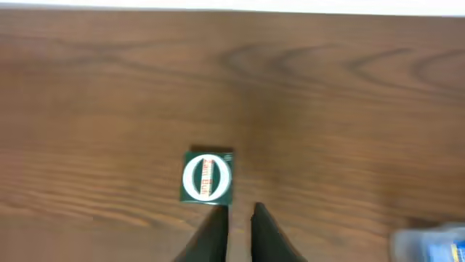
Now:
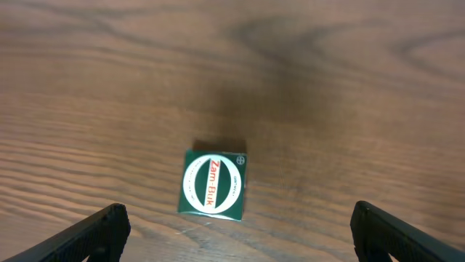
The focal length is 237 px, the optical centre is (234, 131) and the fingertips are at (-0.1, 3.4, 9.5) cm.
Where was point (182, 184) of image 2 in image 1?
[182, 179]
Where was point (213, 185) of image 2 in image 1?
[207, 178]
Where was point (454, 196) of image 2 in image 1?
[397, 178]
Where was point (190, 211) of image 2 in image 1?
[189, 200]
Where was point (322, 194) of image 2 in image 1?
[294, 183]
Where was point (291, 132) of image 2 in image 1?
[268, 135]
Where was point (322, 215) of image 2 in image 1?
[294, 199]
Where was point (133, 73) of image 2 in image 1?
[138, 93]
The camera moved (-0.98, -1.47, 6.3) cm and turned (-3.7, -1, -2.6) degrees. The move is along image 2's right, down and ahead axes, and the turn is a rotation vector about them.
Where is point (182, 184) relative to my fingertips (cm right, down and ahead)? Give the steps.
In image 1: (182, 179)
Lens distortion: small
Without the rotation = (182, 179) rotated by (3.7, 1, 2.6) degrees = (185, 161)
Parallax in y = 161 − 184 = -23 px
Pixels from centre = 161 − 131 = 30 px
Depth = (focal length × move down − pixels from centre × move ahead) ÷ parallax = (237 × (-1.47) − 30 × 6.3) ÷ (-23) = (-348.39 − 189) ÷ (-23) = -537.39 ÷ (-23) = 23.4 cm
Right of the camera = (x − centre x) × depth ÷ focal length = (182 − 234) × 23.4 ÷ 237 = -5.1 cm
Down from the camera = (y − centre y) × depth ÷ focal length = (184 − 131) × 23.4 ÷ 237 = 5.2 cm
From the fingertips = (right, down, depth) − fingertips = (-5.1, 5.2, 23.4) − (-0.1, 3.4, 9.5) = (-5.0, 1.8, 13.9) cm
Is that point where the fingertips would close? no
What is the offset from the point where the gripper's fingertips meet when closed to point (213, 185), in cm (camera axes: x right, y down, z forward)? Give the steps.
In image 1: (207, 178)
Lens distortion: small
Without the rotation = (207, 178) rotated by (3.7, 1, 2.6) degrees = (210, 161)
Parallax in y = 161 − 185 = -24 px
Pixels from centre = 161 − 131 = 30 px
Depth = (focal length × move down − pixels from centre × move ahead) ÷ parallax = (237 × (-1.47) − 30 × 6.3) ÷ (-24) = (-348.39 − 189) ÷ (-24) = -537.39 ÷ (-24) = 22.4 cm
Right of the camera = (x − centre x) × depth ÷ focal length = (213 − 234) × 22.4 ÷ 237 = -2.0 cm
Down from the camera = (y − centre y) × depth ÷ focal length = (185 − 131) × 22.4 ÷ 237 = 5.1 cm
From the fingertips = (right, down, depth) − fingertips = (-2.0, 5.1, 22.4) − (-0.1, 3.4, 9.5) = (-1.9, 1.7, 12.9) cm
Is that point where the fingertips would close? no
